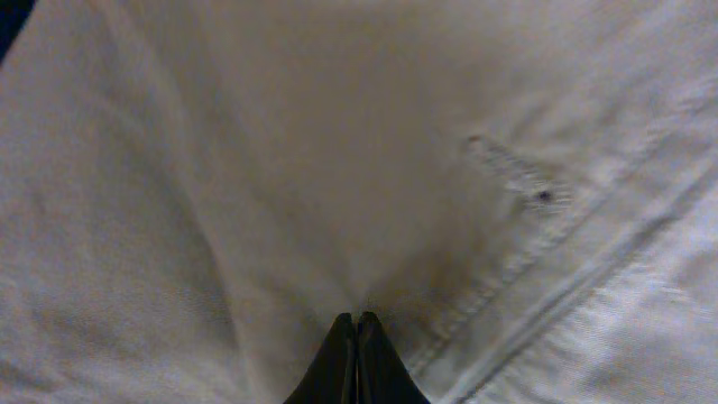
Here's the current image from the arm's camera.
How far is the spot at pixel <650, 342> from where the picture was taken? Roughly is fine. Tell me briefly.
About 10 cm.
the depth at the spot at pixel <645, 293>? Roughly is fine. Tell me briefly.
About 10 cm.
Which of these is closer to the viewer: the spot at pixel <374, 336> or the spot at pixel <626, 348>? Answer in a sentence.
The spot at pixel <374, 336> is the nearer one.
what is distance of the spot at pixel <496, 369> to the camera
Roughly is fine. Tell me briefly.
Around 11 cm.
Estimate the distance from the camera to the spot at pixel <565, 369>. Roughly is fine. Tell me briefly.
Maybe 11 cm.
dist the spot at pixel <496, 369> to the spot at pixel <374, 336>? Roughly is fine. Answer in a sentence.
My estimate is 5 cm.
